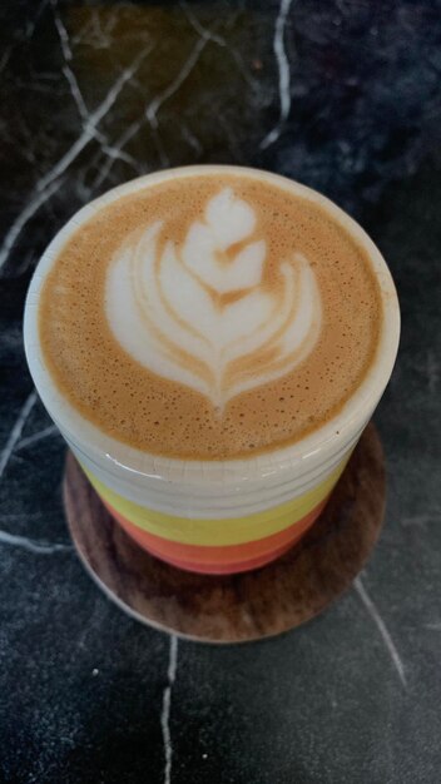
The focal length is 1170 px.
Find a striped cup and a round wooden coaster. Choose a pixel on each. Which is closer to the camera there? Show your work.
Striped cup: at (216, 490), depth ≈ 28.4 cm
Round wooden coaster: at (247, 590), depth ≈ 35.0 cm
Depths: 28.4 < 35.0
Closer: striped cup
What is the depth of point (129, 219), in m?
0.33
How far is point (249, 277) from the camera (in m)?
0.32
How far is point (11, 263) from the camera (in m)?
0.44
